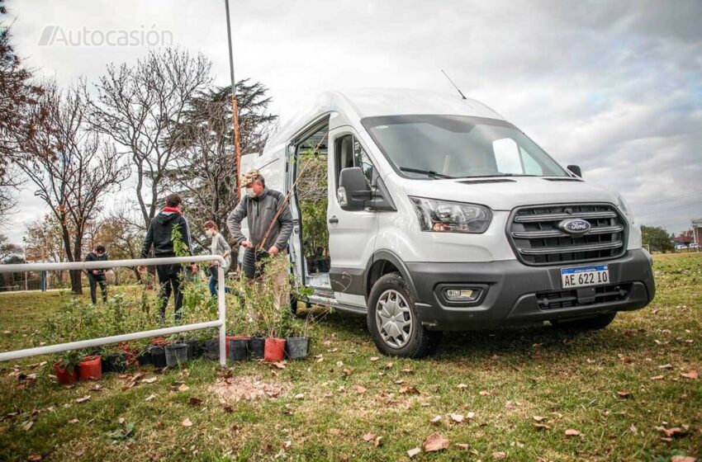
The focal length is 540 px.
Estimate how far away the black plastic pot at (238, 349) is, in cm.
551.6
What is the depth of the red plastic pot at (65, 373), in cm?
506.2
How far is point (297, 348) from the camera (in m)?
5.543
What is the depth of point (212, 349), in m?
5.504
